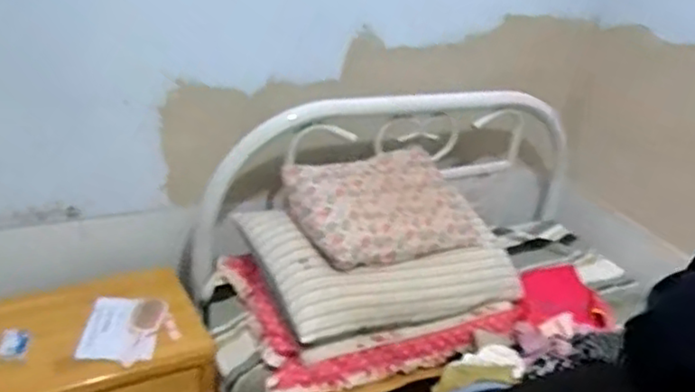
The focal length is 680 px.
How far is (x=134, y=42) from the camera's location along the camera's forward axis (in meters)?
1.76

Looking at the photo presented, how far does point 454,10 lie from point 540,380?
48.29 inches

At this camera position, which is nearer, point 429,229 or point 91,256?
point 429,229

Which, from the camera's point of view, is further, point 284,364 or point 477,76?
point 477,76

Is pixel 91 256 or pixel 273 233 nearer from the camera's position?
pixel 273 233

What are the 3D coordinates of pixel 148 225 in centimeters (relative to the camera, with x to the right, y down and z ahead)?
(-55.9, 8.3, 195.1)

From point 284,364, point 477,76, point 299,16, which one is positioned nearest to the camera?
point 284,364

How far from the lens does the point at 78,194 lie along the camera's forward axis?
1832 mm

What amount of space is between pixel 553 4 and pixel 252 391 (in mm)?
1578

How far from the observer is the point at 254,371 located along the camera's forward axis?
157.4cm

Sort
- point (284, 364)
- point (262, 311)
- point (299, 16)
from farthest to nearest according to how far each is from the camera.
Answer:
point (299, 16) > point (262, 311) > point (284, 364)

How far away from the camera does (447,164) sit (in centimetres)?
206.6

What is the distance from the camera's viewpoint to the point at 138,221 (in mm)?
1932

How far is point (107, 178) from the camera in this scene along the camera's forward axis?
6.145 ft

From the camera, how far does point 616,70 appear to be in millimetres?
2111

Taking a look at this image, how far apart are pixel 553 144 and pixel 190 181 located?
117.8 centimetres

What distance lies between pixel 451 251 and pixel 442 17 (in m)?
0.78

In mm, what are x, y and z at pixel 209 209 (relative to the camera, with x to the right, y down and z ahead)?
(-343, 33, 1726)

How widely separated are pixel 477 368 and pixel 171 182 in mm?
982

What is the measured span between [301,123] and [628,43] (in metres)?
1.05

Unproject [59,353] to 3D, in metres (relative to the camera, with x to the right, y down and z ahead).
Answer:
(-0.623, 0.342, 1.504)

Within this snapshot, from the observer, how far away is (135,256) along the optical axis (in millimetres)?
1977

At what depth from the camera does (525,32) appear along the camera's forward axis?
83.67 inches
